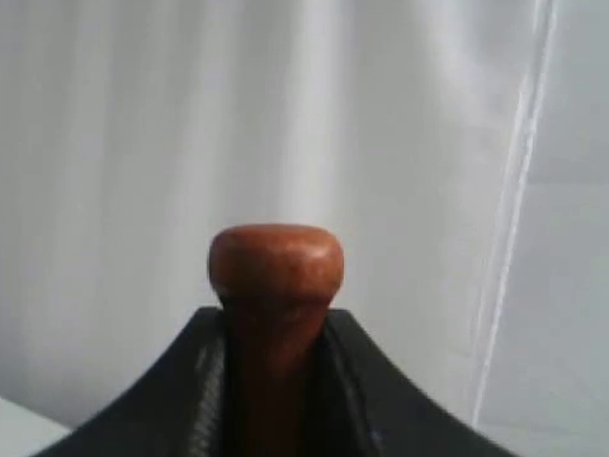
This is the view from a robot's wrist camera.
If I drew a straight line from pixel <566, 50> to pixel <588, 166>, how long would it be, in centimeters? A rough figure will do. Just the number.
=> 12
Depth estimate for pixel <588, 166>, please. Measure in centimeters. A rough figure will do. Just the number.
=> 62
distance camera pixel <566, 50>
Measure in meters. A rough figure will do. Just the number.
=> 0.63
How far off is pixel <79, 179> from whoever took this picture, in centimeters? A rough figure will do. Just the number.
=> 90
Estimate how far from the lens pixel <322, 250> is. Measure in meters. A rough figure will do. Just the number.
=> 0.11
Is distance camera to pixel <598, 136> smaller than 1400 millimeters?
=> Yes.
